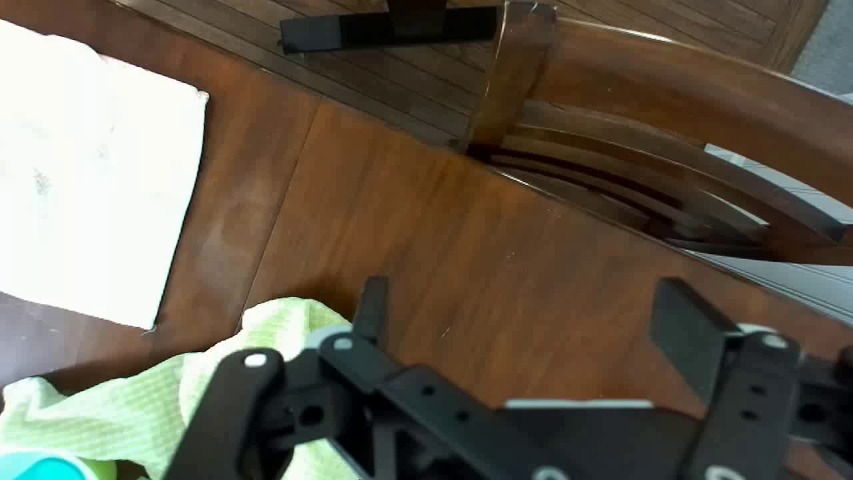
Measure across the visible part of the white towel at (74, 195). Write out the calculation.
Real size ≈ 27.8 cm
Edge pixels: (47, 304), (109, 56)
Size in pixels = √((109 - 47)² + (304 - 56)²) = 256 px
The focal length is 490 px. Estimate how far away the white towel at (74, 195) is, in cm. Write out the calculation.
Depth = focal length · real size / size in pixels = 490 · 27.8 / 256 = 53.2 cm
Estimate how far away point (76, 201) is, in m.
0.519
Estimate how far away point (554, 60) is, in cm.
32.6
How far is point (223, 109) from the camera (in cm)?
50.3
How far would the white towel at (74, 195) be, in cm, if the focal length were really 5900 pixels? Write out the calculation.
Depth = focal length · real size / size in pixels = 5900 · 27.8 / 256 = 640.7 cm
